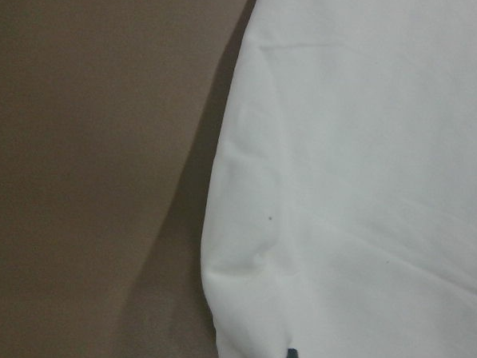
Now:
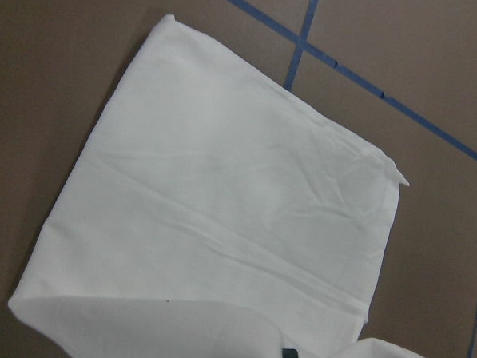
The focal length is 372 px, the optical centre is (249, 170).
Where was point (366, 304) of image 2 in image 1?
out of view
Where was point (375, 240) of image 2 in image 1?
out of view
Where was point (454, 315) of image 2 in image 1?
out of view
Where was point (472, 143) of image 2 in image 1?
out of view
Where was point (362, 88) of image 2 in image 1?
out of view
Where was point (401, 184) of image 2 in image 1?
out of view
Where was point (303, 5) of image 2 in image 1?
out of view
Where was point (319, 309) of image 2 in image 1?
out of view
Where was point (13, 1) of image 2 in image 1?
out of view
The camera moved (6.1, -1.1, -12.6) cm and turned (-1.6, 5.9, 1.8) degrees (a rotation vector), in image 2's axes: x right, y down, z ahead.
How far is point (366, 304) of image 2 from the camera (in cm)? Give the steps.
Same point in image 1: out of view, so can't triangulate
Depth by eye: about 42.4 cm
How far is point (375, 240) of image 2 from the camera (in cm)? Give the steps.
Same point in image 1: out of view, so can't triangulate
Depth by eye: about 43.2 cm
